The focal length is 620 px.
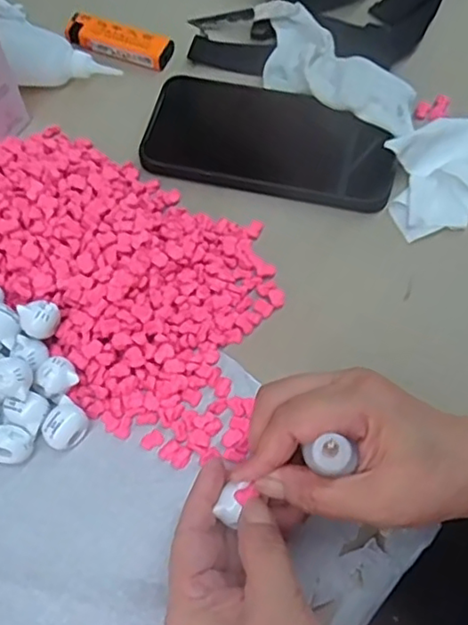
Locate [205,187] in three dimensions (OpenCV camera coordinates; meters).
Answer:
(-0.020, -0.081, 0.418)

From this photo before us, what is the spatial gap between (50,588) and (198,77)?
0.344m

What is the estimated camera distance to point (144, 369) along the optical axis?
345 millimetres

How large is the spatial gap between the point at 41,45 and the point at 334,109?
0.212 meters

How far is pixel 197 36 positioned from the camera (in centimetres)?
47.3

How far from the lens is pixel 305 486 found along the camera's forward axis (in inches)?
10.65

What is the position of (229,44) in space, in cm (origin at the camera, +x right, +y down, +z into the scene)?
(-0.5, -19.4, 47.7)

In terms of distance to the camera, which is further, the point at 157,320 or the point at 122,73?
the point at 122,73

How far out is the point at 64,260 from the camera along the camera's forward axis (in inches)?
13.81

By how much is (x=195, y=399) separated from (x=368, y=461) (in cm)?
11.2

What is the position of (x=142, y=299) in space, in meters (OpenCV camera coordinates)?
(-0.053, -0.006, 0.356)

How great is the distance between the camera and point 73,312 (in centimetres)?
34.9

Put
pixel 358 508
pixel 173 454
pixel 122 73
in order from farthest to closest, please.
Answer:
pixel 122 73
pixel 173 454
pixel 358 508

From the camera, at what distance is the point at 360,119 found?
16.52 inches

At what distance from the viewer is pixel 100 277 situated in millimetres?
347

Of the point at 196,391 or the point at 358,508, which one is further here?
the point at 196,391

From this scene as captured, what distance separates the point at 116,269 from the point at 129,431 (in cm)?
9.1

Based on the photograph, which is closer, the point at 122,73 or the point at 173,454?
the point at 173,454

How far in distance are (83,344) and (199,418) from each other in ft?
0.259

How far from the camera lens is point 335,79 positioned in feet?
1.398

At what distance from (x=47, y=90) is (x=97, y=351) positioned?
218 mm

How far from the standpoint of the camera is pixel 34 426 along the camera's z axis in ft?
1.074

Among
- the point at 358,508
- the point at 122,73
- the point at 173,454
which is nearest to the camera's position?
the point at 358,508
